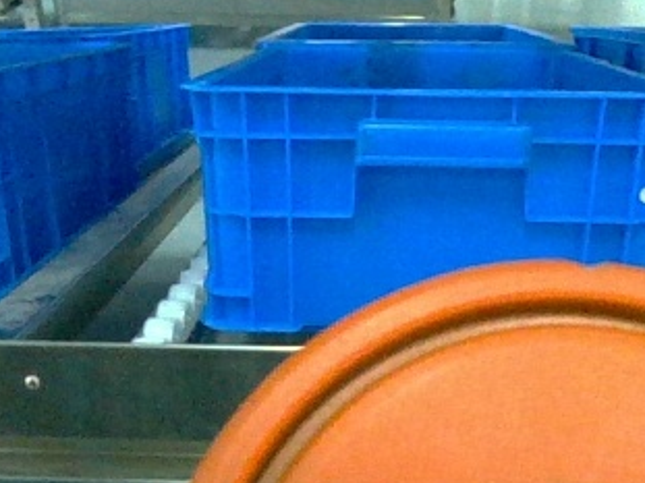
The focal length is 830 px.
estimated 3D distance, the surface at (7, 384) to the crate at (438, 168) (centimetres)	29.8
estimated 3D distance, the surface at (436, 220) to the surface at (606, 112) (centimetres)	12.0
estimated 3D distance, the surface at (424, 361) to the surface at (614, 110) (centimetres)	44.3
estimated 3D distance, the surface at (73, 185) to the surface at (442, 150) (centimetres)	40.6
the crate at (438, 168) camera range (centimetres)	51.8
